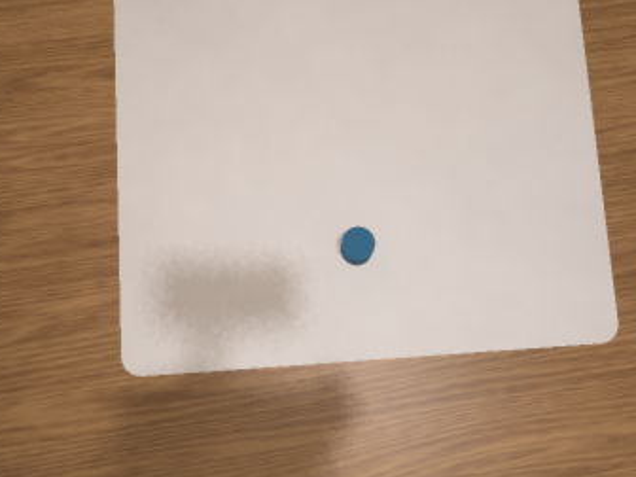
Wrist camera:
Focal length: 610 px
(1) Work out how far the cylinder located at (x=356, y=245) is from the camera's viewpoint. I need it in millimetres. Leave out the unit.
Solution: 394
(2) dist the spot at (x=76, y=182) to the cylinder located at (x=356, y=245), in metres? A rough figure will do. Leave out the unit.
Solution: 0.19
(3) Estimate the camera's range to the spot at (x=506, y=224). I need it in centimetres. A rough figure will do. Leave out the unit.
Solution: 42
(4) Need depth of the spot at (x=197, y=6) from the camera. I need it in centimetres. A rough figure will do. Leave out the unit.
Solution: 45
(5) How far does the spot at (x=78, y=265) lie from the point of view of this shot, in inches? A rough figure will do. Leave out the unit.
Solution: 17
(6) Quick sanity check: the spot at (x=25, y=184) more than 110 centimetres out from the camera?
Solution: No
